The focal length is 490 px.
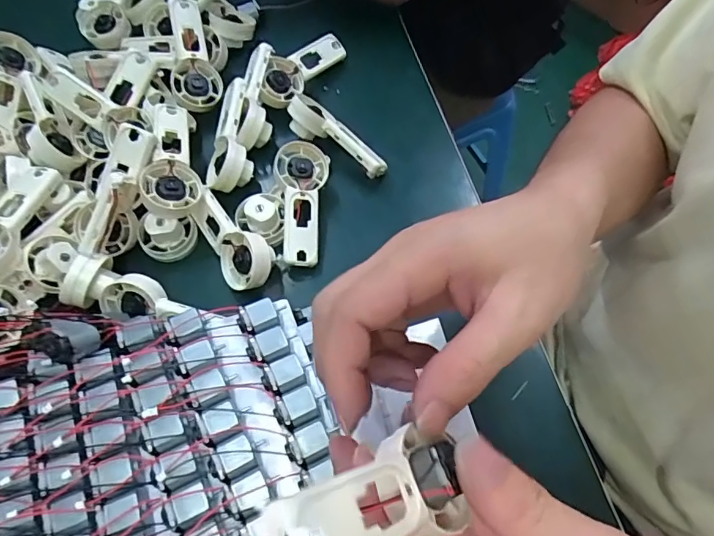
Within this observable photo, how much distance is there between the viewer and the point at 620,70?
33.1 cm

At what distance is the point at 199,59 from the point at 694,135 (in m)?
0.366

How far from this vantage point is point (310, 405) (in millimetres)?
267

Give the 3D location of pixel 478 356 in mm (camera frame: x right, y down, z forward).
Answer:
(46, 33, 182)

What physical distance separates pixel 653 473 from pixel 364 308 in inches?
10.29

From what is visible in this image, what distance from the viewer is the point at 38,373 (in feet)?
0.905

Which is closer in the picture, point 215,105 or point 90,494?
point 90,494

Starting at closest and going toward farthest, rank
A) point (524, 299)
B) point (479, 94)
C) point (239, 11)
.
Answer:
point (524, 299) → point (239, 11) → point (479, 94)

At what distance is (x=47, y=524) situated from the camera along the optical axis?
244 millimetres

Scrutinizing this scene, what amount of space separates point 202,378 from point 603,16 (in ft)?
4.910

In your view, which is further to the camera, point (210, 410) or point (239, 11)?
point (239, 11)

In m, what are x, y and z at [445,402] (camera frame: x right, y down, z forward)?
(0.033, 0.049, 0.178)

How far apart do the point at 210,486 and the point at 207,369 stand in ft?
0.195

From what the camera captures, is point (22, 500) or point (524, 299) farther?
point (22, 500)

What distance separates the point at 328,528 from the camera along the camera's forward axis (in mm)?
128

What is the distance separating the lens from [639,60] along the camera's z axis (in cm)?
31.7

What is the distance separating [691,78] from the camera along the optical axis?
0.282 m

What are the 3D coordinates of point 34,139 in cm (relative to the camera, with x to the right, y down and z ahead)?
(-23.2, -9.2, 36.3)

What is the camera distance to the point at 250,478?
9.80 inches

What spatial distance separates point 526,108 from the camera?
51.52 inches

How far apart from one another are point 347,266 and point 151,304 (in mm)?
142

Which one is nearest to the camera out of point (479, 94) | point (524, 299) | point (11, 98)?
point (524, 299)

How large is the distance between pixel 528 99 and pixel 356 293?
4.222 ft
